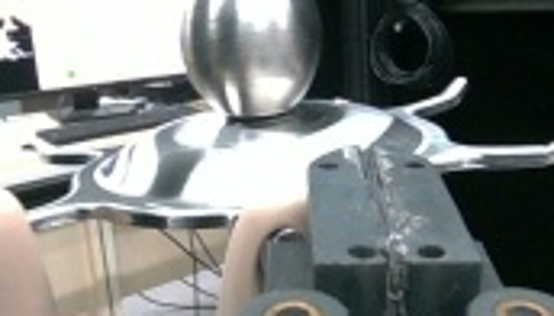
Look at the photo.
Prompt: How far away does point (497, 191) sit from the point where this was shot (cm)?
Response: I'd say 139.7 centimeters.

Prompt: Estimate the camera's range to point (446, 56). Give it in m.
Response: About 1.354 meters from the camera.

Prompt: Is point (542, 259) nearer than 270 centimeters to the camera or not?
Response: Yes

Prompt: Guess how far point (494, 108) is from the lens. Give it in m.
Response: Roughly 1.360 meters.

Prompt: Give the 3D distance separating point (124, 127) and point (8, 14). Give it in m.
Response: I'd say 0.421 meters.

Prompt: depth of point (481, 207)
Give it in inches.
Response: I'd estimate 56.6 inches.

